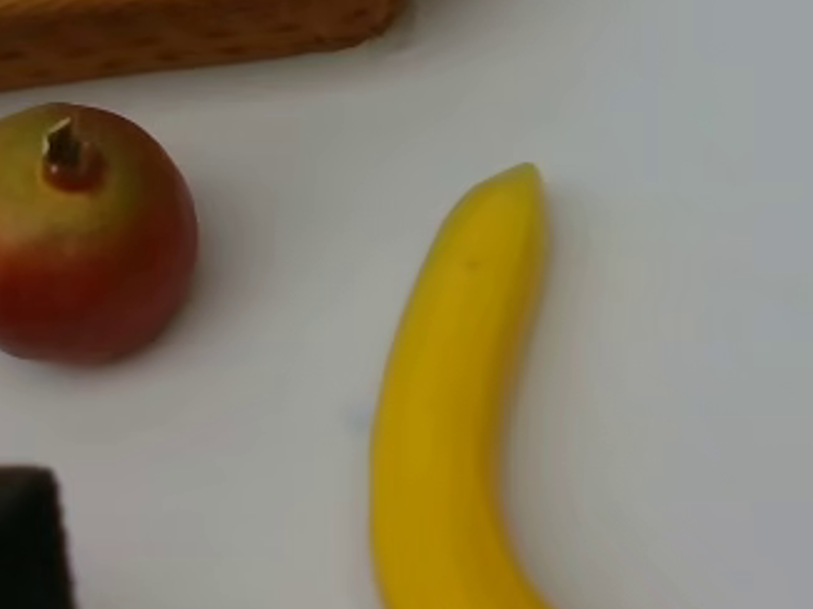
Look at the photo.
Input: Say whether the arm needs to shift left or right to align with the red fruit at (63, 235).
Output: left
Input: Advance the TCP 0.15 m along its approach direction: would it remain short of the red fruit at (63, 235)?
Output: yes
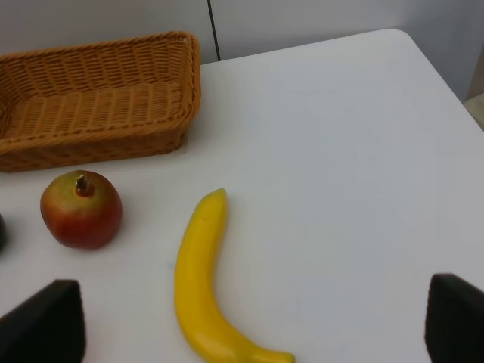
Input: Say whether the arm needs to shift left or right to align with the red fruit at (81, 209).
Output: left
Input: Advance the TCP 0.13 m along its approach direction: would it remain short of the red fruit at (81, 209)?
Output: yes
